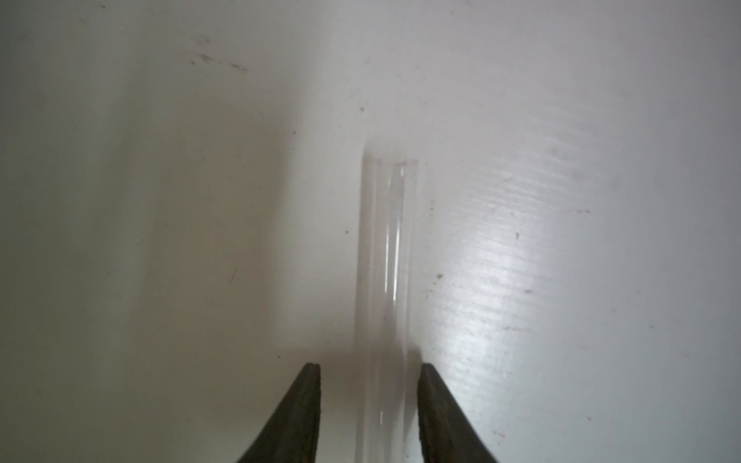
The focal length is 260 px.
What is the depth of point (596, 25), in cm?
8.9
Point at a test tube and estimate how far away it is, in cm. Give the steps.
Position in the image: (389, 198)
Opposite edges: (356, 309), (408, 312)
Size in pixels = sqrt((408 - 356)^2 + (312 - 309)^2) = 52 px
Physical size ≈ 2.0 cm
Depth = focal length * physical size / size in pixels = 260 * 2.0 / 52 = 10.0 cm
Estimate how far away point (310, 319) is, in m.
0.10
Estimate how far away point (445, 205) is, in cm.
9.4
